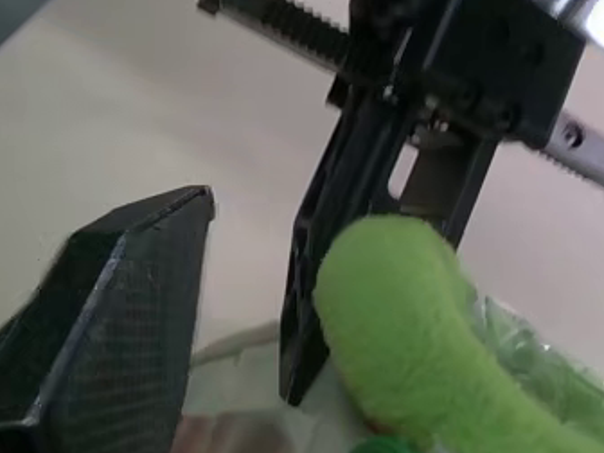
The camera is separated from the spot at (378,65) by 16.5cm.
Behind the spot at (529,450), at a greater camera distance, sits the spot at (380,22), by 5.2cm.
The camera sees the spot at (426,265) at a depth of 12.5cm.
The image puts the spot at (425,92) at a depth of 15.3cm.
The distance between the lens and the spot at (6,69) is 28.4cm.
